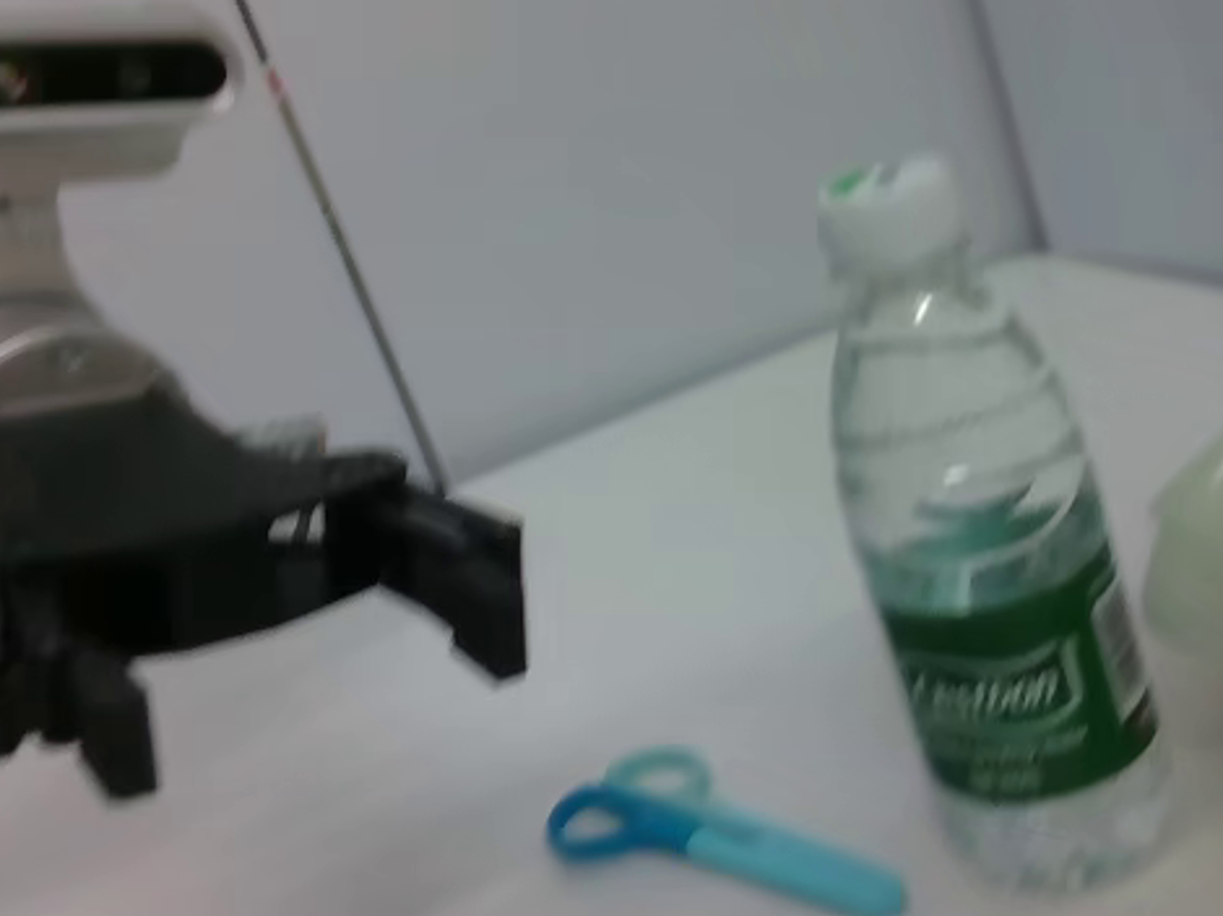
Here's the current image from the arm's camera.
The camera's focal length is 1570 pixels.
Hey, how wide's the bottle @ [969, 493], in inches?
My estimate is 2.2in.

